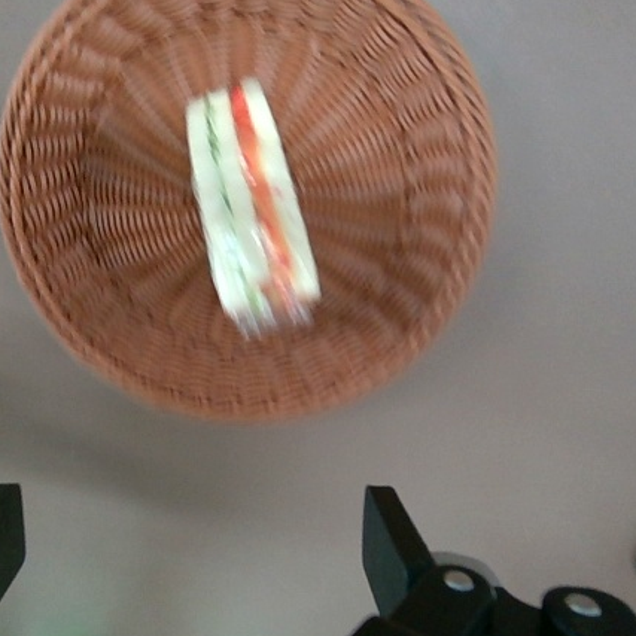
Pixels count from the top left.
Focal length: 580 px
Ignore everything else; how wide is the sandwich near (252, 203)?
Answer: 5.2 centimetres.
Given the basket near (90, 242) and the sandwich near (252, 203), return the one closer to the camera.
Answer: The sandwich.
